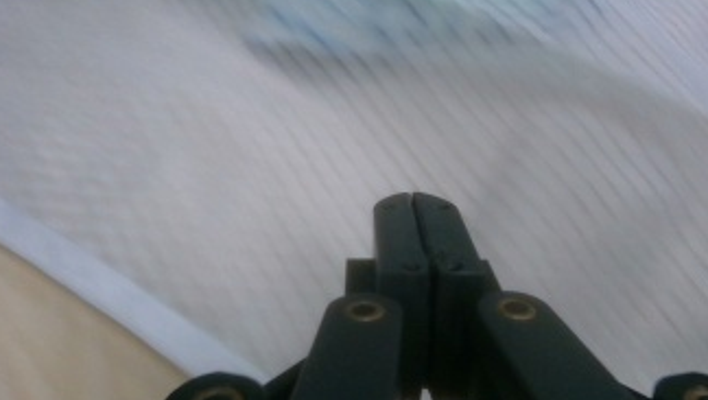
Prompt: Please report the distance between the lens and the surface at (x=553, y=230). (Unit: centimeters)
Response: 16.2

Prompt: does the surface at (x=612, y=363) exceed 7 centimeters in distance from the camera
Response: yes

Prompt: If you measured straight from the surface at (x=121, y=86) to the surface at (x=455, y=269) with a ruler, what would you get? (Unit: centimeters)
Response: 15.3

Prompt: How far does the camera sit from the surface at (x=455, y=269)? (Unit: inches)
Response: 2.9

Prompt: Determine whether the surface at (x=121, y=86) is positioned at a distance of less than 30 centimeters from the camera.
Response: yes

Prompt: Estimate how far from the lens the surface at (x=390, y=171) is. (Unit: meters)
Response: 0.169

